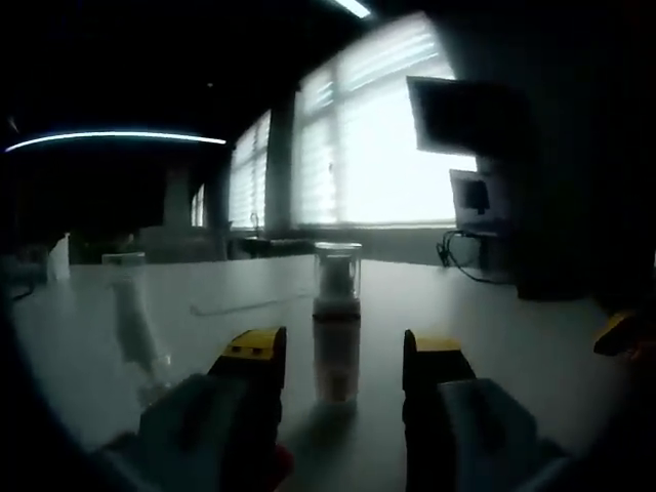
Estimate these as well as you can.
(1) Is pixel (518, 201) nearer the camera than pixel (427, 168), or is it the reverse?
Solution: pixel (518, 201)
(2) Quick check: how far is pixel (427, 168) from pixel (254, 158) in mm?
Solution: 2449
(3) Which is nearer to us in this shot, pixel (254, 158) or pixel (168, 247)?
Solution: pixel (168, 247)
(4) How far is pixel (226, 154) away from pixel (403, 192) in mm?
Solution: 3750
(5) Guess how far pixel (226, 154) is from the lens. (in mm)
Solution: 3696
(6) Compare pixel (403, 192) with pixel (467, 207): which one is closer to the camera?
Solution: pixel (467, 207)
